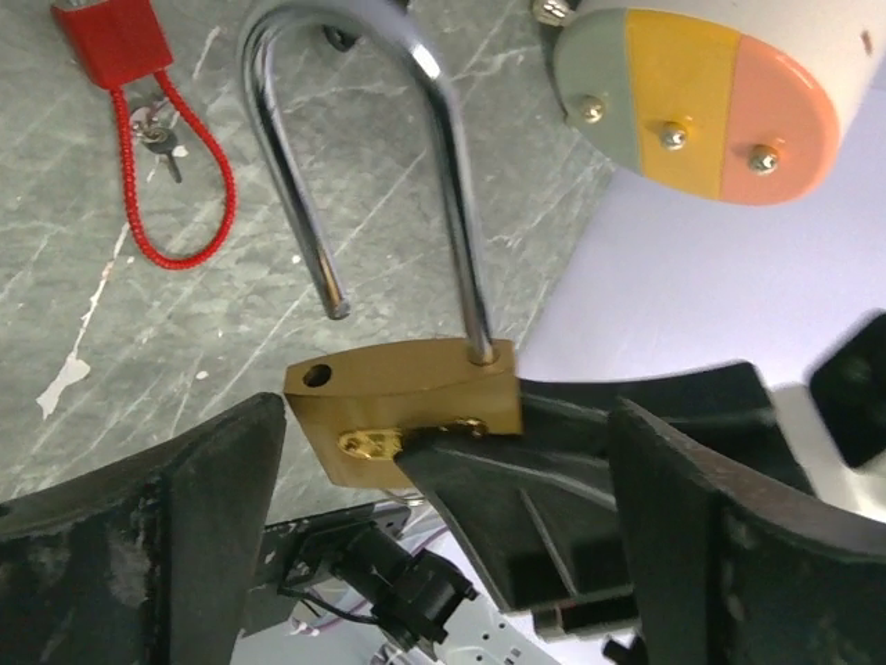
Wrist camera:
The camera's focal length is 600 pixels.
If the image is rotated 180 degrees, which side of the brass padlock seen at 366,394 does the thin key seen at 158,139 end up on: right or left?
right
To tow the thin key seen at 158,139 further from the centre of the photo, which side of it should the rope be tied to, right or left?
left
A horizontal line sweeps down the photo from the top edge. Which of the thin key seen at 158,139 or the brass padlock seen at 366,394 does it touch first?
the thin key
